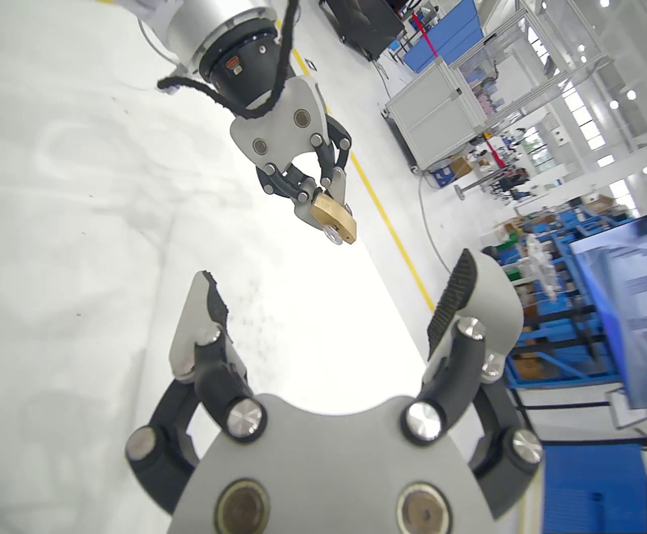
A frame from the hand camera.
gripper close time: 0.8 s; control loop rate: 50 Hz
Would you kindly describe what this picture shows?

A gripper in the foreground faces another robot arm whose gripper holds a small brass-coloured object, in a bright workspace with equipment and blue racks off to the right.

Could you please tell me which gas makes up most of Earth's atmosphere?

Nitrogen makes up most of Earth's atmosphere.

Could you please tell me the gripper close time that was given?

The gripper close time is 0.8 s.

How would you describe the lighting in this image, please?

The scene is very brightly lit, with the white area in the middle looking washed out.

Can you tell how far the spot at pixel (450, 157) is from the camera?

10.6 ft

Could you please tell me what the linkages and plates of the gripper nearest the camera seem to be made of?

Mostly metal

